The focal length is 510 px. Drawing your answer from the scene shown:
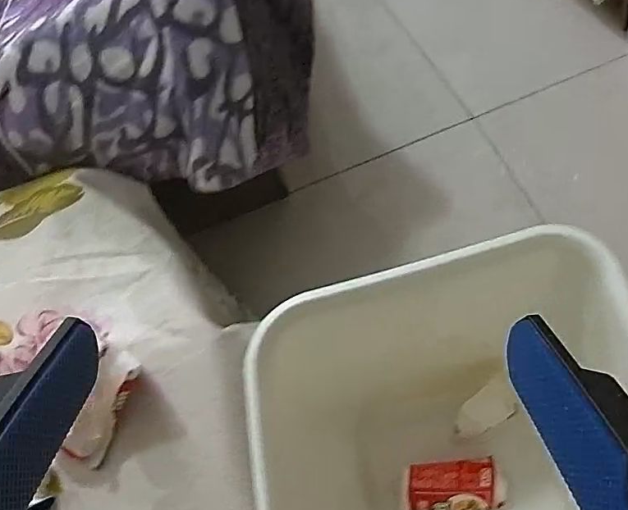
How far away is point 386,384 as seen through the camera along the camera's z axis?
408 mm

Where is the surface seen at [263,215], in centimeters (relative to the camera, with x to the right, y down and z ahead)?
(-6.9, -5.3, 68.1)

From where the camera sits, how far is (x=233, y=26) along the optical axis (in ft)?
1.443

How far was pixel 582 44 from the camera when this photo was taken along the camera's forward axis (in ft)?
2.201

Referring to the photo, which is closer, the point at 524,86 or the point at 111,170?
the point at 111,170

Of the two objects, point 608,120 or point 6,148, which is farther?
point 608,120

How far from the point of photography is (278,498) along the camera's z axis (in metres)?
0.253

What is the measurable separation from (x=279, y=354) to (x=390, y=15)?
2.377ft

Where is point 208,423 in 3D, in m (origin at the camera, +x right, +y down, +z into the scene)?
(-0.061, 0.100, 0.283)

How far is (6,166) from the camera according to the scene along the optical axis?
0.464m

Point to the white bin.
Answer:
[438, 253]

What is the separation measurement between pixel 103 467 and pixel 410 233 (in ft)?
1.443

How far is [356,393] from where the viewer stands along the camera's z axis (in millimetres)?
405

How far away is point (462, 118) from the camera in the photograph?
0.667 m

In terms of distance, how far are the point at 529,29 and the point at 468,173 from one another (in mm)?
316

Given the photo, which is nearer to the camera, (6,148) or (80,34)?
(80,34)

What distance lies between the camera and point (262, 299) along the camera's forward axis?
24.37 inches

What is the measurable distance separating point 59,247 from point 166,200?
0.831 ft
